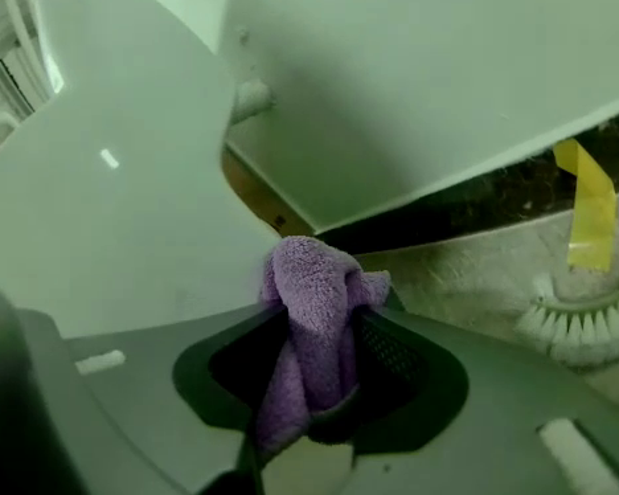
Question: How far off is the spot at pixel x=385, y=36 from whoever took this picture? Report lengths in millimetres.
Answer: The spot at pixel x=385, y=36 sits about 125mm away.

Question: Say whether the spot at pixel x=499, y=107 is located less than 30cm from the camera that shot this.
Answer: Yes.

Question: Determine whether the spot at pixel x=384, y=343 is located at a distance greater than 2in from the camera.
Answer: Yes.

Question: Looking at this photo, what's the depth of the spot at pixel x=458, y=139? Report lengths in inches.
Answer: Roughly 6.7in.

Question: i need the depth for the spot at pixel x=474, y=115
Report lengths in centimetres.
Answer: Somewhere near 13.9cm.

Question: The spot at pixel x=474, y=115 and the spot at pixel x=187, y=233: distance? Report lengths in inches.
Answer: Roughly 10.8in.

